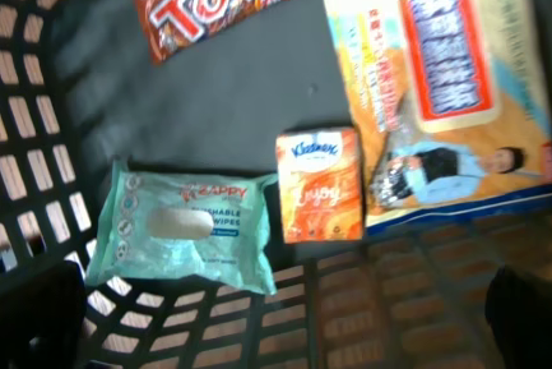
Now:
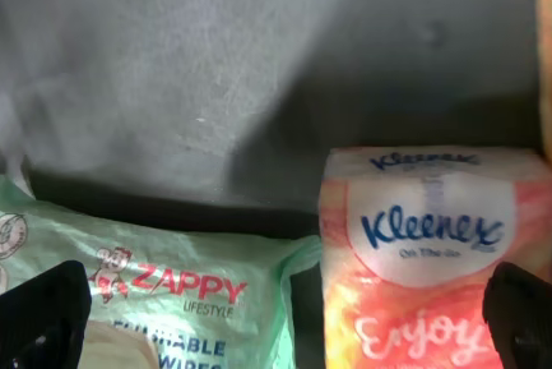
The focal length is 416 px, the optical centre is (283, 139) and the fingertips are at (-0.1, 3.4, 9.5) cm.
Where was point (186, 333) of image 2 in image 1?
[224, 208]
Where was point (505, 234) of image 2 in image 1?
[339, 149]
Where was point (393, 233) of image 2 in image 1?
[302, 151]
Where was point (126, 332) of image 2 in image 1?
[198, 211]
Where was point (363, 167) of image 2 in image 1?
[290, 134]
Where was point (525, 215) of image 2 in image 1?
[345, 142]
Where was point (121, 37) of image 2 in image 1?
[188, 98]
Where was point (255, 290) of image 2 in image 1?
[251, 191]
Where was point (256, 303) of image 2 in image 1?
[252, 196]
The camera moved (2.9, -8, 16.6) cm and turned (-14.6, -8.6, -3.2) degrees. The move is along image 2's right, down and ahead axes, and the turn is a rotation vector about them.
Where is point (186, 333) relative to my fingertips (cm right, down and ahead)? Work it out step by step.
Match in image 1: (224, 208)
Lens distortion: small
Without the rotation = (224, 208) rotated by (14.6, 8.6, 3.2) degrees = (287, 99)
Disparity in y = 99 - 333 = -234 px
Pixels from centre = 99 - 139 = -40 px
Depth = (focal length * move down - pixels from centre * move ahead) / disparity = (416 * (-8) - (-40) * 16.6) / (-234) = (-3328 - (-664)) / (-234) = -2664 / (-234) = 11.4 cm
Right of the camera = (x - centre x) * depth / focal length = (186 - 283) * 11.4 / 416 = -2.7 cm
Down from the camera = (y - centre y) * depth / focal length = (333 - 139) * 11.4 / 416 = 5.3 cm
Offset = (right, down, depth) - fingertips = (-2.7, 5.3, 11.4) - (-0.1, 3.4, 9.5) = (-2.6, 1.9, 1.9) cm
Between the fingers? no
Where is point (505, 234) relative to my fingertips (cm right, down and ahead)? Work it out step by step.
Match in image 1: (339, 149)
Lens distortion: small
Without the rotation = (339, 149) rotated by (14.6, 8.6, 3.2) degrees = (409, 45)
Disparity in y = 45 - 234 = -189 px
Pixels from centre = 45 - 139 = -94 px
Depth = (focal length * move down - pixels from centre * move ahead) / disparity = (416 * (-8) - (-94) * 16.6) / (-189) = (-3328 - (-1560.4)) / (-189) = -1767.6 / (-189) = 9.4 cm
Right of the camera = (x - centre x) * depth / focal length = (505 - 283) * 9.4 / 416 = 5.0 cm
Down from the camera = (y - centre y) * depth / focal length = (234 - 139) * 9.4 / 416 = 2.1 cm
Offset = (right, down, depth) - fingertips = (5.0, 2.1, 9.4) - (-0.1, 3.4, 9.5) = (5.1, -1.3, -0.1) cm
Between the fingers? no
